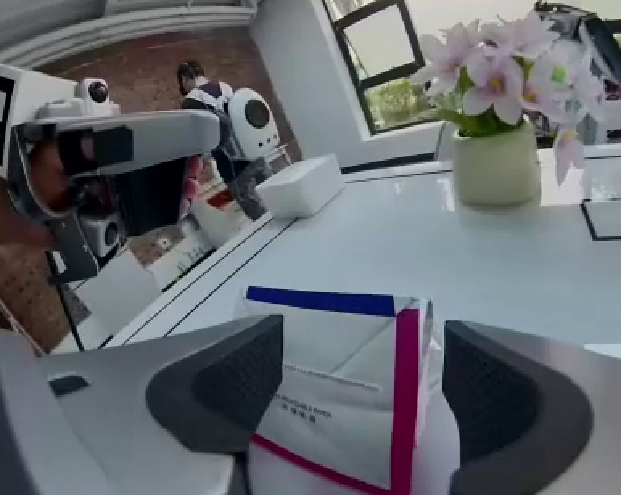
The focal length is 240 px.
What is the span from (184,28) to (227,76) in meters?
0.809

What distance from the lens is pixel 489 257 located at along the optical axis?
0.175 m

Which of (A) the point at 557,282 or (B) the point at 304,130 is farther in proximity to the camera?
(B) the point at 304,130

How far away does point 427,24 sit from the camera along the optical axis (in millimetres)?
1732

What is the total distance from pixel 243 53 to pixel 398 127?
2388mm

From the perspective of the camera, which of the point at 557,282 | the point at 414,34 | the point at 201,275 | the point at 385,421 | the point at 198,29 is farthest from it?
the point at 198,29

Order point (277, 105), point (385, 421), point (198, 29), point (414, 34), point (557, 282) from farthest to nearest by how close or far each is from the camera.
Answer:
point (277, 105)
point (198, 29)
point (414, 34)
point (557, 282)
point (385, 421)

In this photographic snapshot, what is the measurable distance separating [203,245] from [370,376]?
287.6 centimetres

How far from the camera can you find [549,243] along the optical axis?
0.147m

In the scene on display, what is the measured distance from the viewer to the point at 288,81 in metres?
2.976

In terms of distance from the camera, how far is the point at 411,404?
94 mm

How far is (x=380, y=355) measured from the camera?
0.342ft

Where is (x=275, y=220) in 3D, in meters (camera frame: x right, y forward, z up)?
(-0.067, 0.473, 0.050)

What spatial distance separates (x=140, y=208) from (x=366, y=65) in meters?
3.300

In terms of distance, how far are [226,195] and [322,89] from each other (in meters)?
1.830

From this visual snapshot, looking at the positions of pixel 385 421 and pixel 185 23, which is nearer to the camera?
pixel 385 421

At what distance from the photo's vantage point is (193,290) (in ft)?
1.258

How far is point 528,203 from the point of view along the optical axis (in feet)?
0.633

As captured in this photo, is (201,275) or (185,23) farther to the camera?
(185,23)

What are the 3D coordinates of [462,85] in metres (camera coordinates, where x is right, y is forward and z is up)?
(0.124, 0.150, 0.134)

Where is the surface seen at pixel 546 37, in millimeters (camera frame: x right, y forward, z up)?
(191, 97, 171)

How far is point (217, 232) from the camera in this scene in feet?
8.405

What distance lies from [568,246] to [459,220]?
0.114 metres
